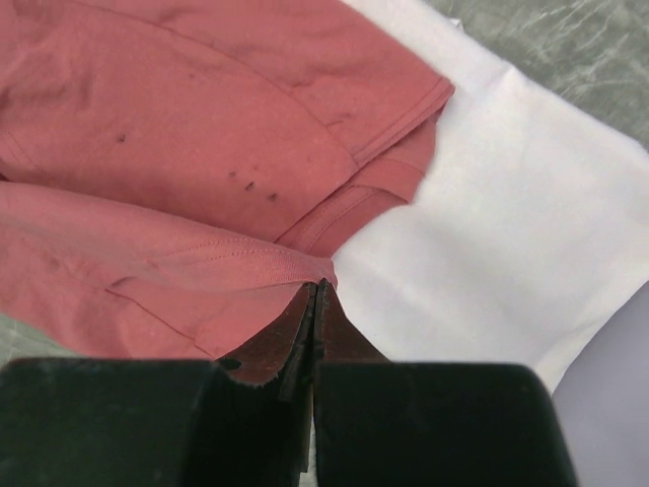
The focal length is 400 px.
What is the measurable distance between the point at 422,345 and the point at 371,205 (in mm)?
112

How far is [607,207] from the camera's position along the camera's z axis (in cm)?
27.7

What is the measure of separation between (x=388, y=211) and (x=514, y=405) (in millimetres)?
234

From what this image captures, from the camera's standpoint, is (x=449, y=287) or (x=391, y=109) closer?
(x=391, y=109)

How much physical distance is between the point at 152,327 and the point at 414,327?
179 mm

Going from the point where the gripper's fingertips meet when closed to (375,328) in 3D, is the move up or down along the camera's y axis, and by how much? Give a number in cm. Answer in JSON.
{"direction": "down", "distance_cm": 4.2}

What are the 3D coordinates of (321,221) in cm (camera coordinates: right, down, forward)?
(-0.7, -1.2, 24.6)

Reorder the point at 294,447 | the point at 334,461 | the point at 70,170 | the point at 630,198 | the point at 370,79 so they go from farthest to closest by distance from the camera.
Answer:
the point at 630,198, the point at 70,170, the point at 370,79, the point at 294,447, the point at 334,461

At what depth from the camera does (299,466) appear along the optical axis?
0.078 meters

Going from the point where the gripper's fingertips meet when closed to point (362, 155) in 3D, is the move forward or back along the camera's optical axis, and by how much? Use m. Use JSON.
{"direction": "forward", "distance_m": 0.082}

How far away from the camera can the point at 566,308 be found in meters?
0.293

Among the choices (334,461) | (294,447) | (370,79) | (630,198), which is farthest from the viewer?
(630,198)

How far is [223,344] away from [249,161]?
12.0 centimetres

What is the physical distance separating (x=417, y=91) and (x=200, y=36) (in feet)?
0.431

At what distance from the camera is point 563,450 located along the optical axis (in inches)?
1.18

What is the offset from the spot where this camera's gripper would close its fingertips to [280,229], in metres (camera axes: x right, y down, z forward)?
(-0.027, -0.026, 0.097)

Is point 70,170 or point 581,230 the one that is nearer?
point 70,170

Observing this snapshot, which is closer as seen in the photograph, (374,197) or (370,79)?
(370,79)

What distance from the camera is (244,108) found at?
0.237 metres

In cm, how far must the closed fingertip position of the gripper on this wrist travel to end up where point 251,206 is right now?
11.2

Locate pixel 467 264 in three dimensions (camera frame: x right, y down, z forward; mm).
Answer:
(94, 16, 278)

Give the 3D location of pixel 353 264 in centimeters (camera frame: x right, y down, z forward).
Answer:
(1.4, 1.5, 26.4)

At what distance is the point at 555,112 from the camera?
0.863ft

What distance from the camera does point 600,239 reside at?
28.3cm

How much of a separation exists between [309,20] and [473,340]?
23.7 cm

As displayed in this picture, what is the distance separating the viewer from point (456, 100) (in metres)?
0.255

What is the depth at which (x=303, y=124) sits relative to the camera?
23.3 centimetres
